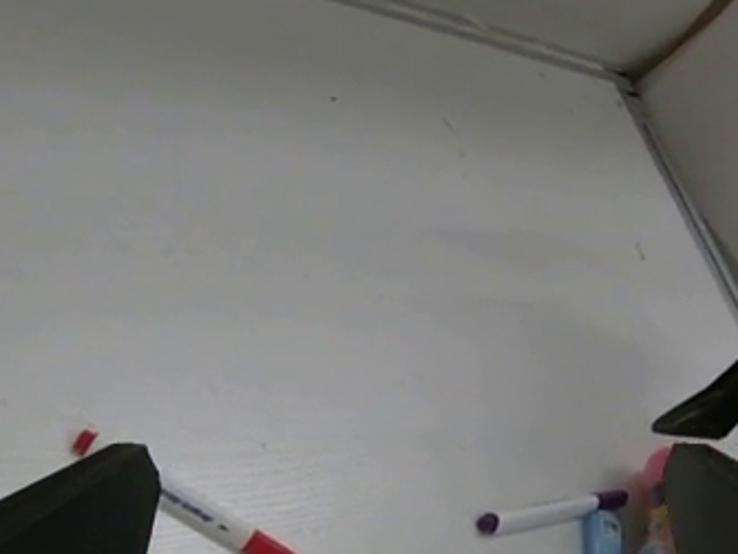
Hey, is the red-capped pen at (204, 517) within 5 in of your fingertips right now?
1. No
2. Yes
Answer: 1
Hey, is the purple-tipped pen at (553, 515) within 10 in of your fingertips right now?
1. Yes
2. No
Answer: 2
